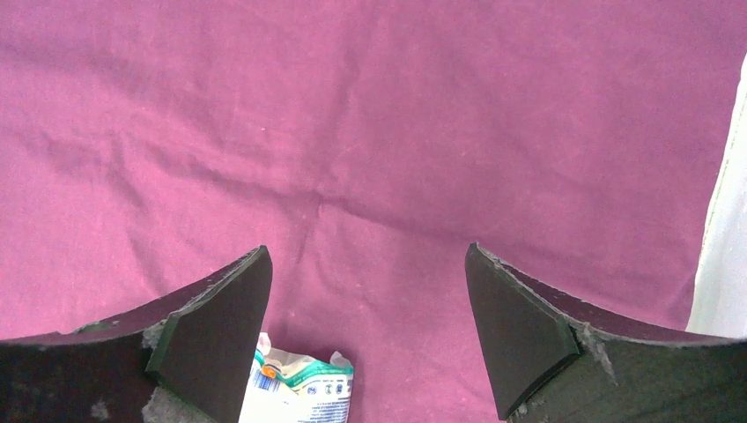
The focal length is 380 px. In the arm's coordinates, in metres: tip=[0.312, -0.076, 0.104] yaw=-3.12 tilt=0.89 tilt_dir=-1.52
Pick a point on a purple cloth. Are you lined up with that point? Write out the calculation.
Purple cloth: pixel (361, 134)
Where the gripper would land if lowered vertically: (373, 239)
Error right in the image ~ -0.009 m
Error up in the image ~ 0.066 m
Image right, in the arm's axes = (cos(yaw), sin(yaw)) = (cos(-3.12), sin(-3.12)) = (-1.000, -0.022)
Image up, in the arm's axes = (-sin(yaw), cos(yaw)) = (0.022, -1.000)
Move = error right * image right + error up * image up = -0.009 * (-1.000, -0.022) + 0.066 * (0.022, -1.000) = (0.010, -0.066) m
Goal = tip + move = (0.312, -0.076) + (0.010, -0.066) = (0.322, -0.142) m
Distance to move = sqrt(0.010**2 + (-0.066)**2) = 0.067 m
Lined up (within 0.02 m)? 0.067 >= 0.02, so no
